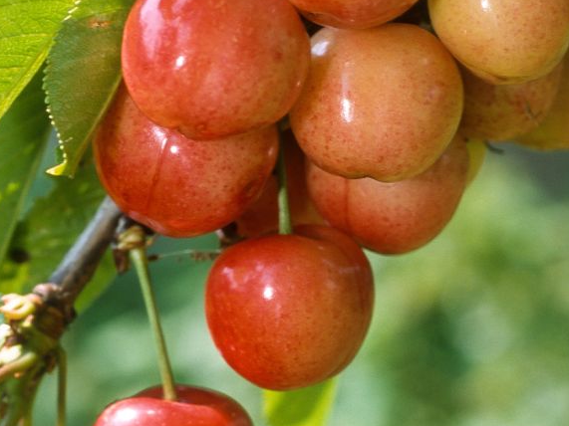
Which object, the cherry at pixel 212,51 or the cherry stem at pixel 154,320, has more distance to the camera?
the cherry stem
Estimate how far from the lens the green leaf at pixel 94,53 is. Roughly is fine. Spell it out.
twenty centimetres
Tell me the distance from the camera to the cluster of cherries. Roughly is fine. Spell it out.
twenty centimetres
